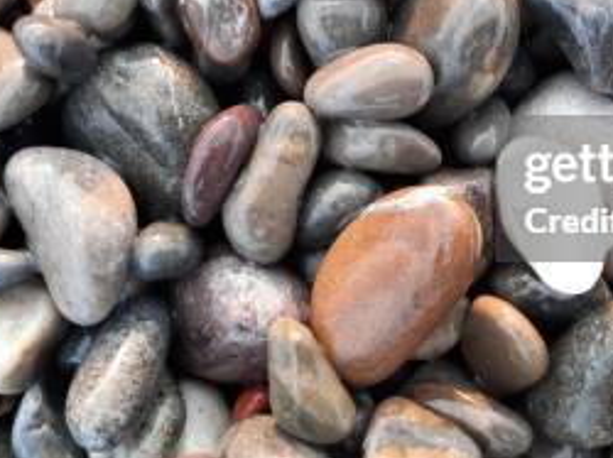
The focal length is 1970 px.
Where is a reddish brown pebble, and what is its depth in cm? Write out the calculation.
Pixel: (393, 280)
Endpoints: (334, 366), (452, 194)
Size in pixels = √((452 - 334)² + (366 - 194)²) = 209 px
True size ≈ 4.5 cm
Distance = focal length × true size / size in pixels = 1970 × 4.5 / 209 = 42.4 cm
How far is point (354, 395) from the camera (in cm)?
43.0
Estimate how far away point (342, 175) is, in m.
0.44
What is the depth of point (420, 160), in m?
0.44
